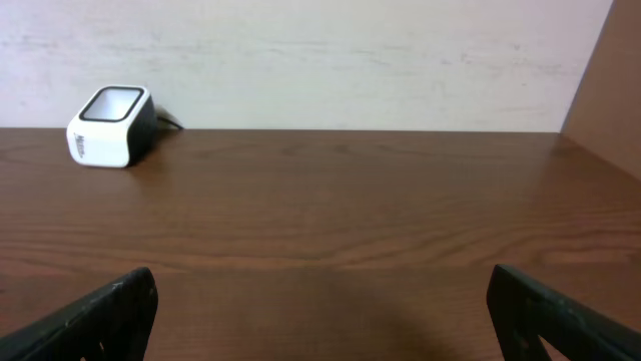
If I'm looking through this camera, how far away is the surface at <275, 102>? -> approx. 57.7 cm
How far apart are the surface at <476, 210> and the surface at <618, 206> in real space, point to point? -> approx. 20.3 cm
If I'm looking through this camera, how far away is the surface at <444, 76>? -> approx. 57.0 cm
